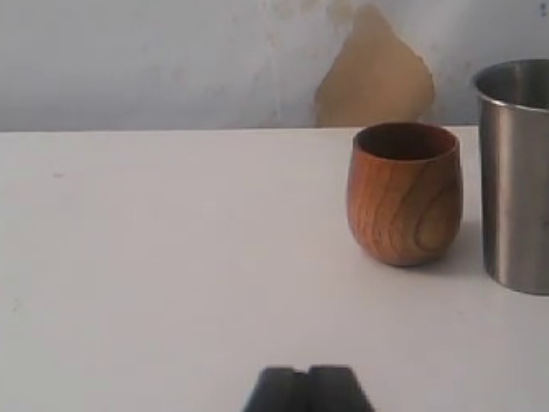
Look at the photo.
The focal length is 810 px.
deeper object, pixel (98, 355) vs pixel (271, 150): pixel (271, 150)
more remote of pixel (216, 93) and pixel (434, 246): pixel (216, 93)
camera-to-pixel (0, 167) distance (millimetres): 679
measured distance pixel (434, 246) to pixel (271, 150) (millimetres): 233
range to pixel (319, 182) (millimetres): 629
